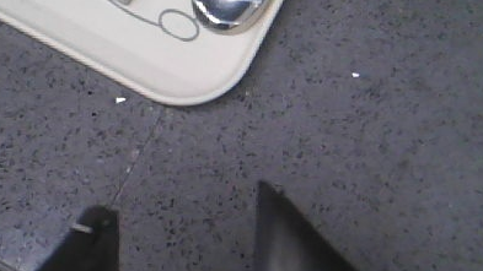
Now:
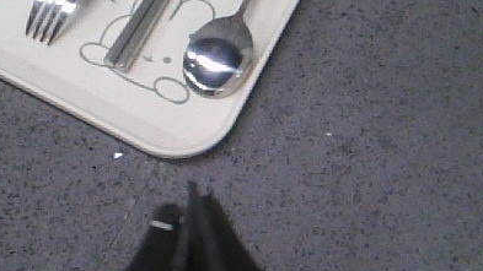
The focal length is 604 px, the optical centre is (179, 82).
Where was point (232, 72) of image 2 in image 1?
[249, 2]
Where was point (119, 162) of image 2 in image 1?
[121, 108]
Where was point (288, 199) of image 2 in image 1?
[306, 149]
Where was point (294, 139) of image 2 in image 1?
[316, 81]
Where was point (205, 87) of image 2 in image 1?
[218, 20]
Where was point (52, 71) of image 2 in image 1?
[43, 3]
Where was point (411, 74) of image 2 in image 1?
[453, 2]
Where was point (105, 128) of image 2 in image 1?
[104, 72]
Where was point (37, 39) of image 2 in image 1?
out of view
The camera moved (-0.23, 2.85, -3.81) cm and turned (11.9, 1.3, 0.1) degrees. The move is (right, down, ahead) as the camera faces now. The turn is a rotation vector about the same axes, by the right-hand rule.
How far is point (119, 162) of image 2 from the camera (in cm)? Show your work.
In image 1: (121, 108)
Lens distortion: small
Without the rotation = (121, 108) rotated by (-11.9, -1.3, -0.1) degrees = (105, 237)
Parallax in y = 237 - 162 = 75 px
Pixels from centre = 237 - 82 = 155 px
Depth = (focal length · move down - pixels from centre · move ahead) / parallax = (604 · 2.85 - 155 · (-3.81)) / 75 = (1721.4 - (-590.55)) / 75 = 2311.95 / 75 = 30.8 cm
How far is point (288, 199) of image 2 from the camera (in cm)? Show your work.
In image 1: (306, 149)
Lens distortion: small
Without the rotation = (306, 149) rotated by (-11.9, -1.3, -0.1) degrees = (297, 280)
Parallax in y = 280 - 199 = 81 px
Pixels from centre = 280 - 82 = 198 px
Depth = (focal length · move down - pixels from centre · move ahead) / parallax = (604 · 2.85 - 198 · (-3.81)) / 81 = (1721.4 - (-754.38)) / 81 = 2475.78 / 81 = 30.6 cm
